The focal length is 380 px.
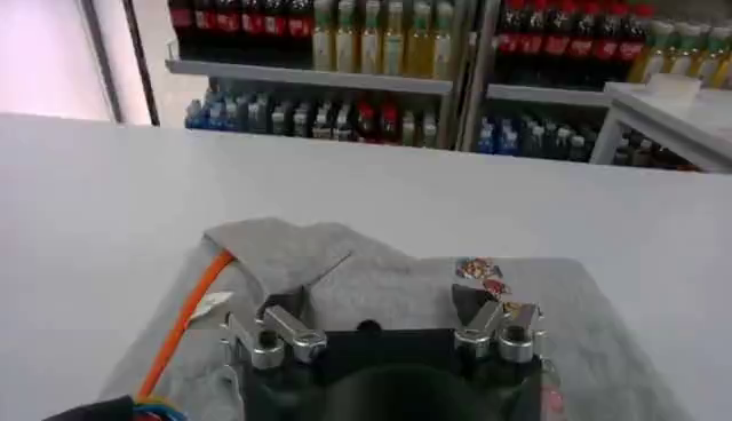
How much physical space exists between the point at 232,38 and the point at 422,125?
0.653m

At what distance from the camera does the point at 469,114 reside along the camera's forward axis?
109.2cm

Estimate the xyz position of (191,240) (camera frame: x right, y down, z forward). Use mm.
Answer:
(-141, 18, 297)

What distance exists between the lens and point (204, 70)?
45.74 inches

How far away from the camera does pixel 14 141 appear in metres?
0.433

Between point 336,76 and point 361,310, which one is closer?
point 361,310

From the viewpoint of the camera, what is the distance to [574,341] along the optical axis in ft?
0.767

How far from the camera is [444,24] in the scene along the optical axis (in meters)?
1.090

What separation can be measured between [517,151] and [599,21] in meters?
0.421

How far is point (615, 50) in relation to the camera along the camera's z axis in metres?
1.090

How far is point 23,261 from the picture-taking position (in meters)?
0.264

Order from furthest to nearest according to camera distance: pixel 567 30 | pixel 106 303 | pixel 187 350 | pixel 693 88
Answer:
pixel 567 30
pixel 693 88
pixel 106 303
pixel 187 350

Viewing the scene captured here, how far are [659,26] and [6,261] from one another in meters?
1.464

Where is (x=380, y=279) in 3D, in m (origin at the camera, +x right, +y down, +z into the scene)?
(0.007, 0.044, 0.268)

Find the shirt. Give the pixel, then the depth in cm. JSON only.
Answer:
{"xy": [378, 275], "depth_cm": 27.1}

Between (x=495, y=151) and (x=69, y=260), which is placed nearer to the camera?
(x=69, y=260)

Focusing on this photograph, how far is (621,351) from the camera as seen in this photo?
229mm

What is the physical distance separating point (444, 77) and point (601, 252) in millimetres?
946
